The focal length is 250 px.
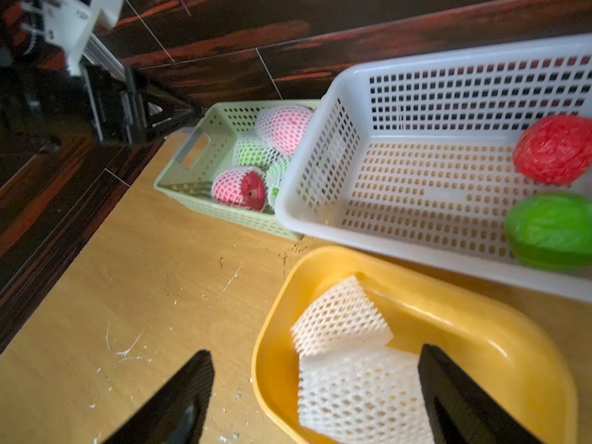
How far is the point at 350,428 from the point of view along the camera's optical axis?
19.8cm

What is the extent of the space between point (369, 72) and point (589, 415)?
408 mm

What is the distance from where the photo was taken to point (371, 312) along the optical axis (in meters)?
0.252

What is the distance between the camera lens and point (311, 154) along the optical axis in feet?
1.070

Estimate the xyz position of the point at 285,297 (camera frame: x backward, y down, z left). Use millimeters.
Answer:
(-285, 81, 11)

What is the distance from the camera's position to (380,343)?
25.1 centimetres

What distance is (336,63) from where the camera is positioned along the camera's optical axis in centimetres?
38.2

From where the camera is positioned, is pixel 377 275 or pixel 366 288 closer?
pixel 377 275

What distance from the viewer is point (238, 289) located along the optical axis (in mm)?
387

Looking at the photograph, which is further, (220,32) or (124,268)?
(124,268)

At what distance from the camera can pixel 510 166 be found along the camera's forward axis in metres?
0.303

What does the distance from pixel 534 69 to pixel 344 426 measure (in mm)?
394

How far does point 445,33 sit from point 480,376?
1.161ft

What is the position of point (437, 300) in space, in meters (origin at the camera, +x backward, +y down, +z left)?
(-0.240, 0.073, -0.143)

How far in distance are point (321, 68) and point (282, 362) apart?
1.320 feet

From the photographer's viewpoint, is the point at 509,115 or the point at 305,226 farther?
the point at 509,115

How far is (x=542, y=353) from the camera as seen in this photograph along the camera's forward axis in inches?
7.14
